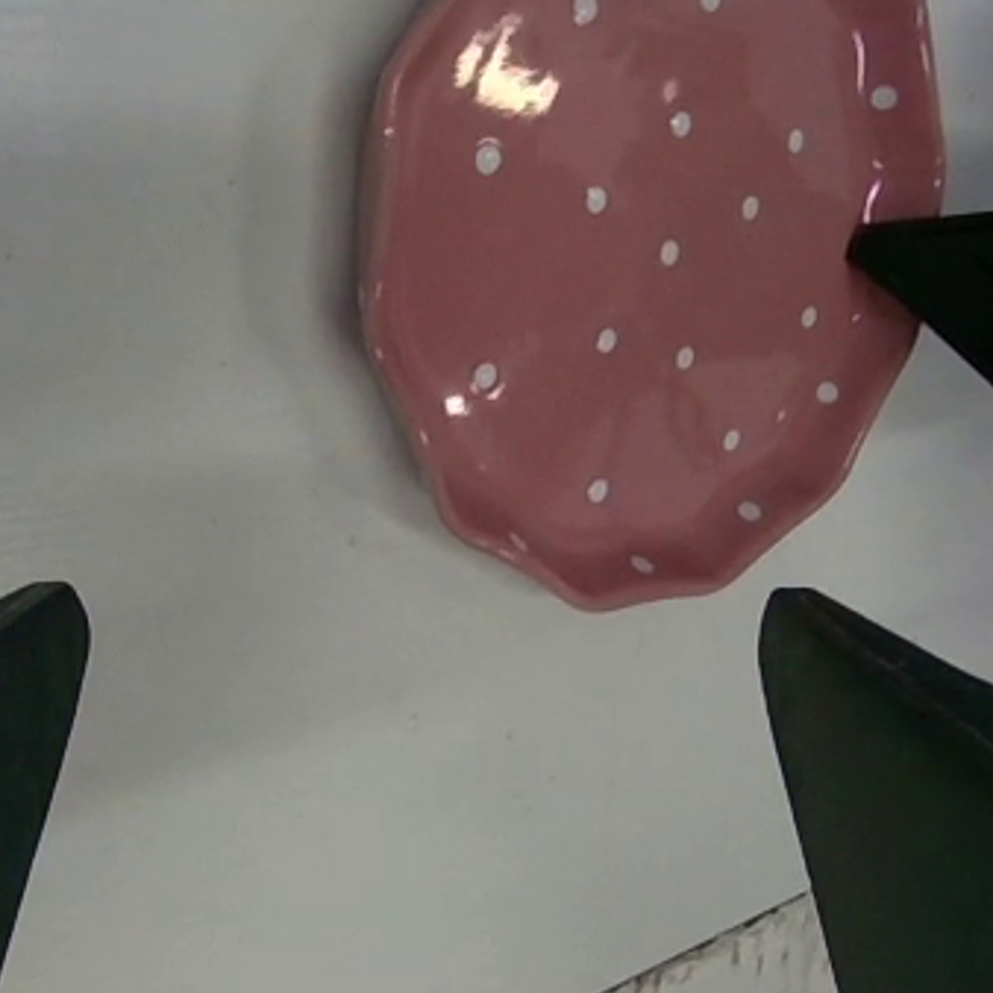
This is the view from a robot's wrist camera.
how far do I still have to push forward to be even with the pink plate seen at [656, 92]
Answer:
About 17.1 centimeters.
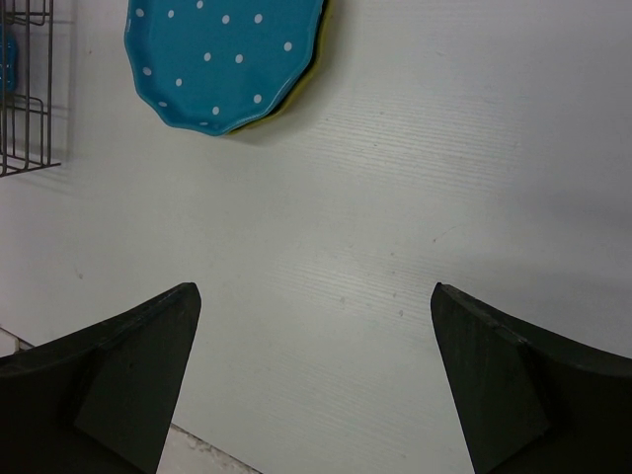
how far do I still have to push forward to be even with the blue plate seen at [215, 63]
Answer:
About 25.1 centimeters.
